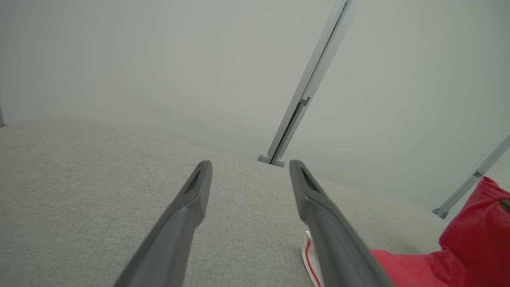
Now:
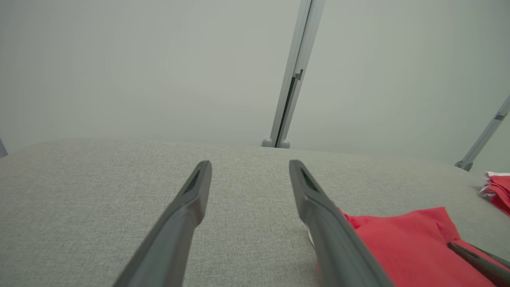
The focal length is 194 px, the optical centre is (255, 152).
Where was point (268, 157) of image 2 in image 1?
[268, 174]
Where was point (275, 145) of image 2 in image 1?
[271, 162]
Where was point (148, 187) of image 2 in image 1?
[157, 182]
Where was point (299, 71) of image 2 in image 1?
[306, 98]
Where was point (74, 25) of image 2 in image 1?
[105, 11]
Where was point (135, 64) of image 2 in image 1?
[155, 60]
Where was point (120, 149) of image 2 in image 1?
[131, 139]
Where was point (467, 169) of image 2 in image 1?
[443, 217]
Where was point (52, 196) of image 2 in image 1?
[63, 174]
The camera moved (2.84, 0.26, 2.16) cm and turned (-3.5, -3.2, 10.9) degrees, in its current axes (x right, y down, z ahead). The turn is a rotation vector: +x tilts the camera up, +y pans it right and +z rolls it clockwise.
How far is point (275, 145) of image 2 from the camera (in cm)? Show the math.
Match in image 1: (271, 162)
Lens distortion: small
With the camera's turn undone = (271, 162) rotated by (3.5, 3.2, -10.9) degrees = (282, 146)
Disparity in x = 282 - 275 = 7 px, too small to triangulate
Depth: about 76.0 cm
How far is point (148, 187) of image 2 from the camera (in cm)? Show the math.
Match in image 1: (157, 182)
Lens distortion: small
With the camera's turn undone = (157, 182) rotated by (3.5, 3.2, -10.9) degrees = (177, 186)
Disparity in x = 177 - 148 = 29 px
Pixels from centre = 177 - 255 = -78 px
Depth = (focal length * move right - pixels from centre * move ahead) / disparity = (194 * 2.84 - (-78) * 2.16) / 29 = (550.96 - (-168.48)) / 29 = 719.44 / 29 = 24.8 cm
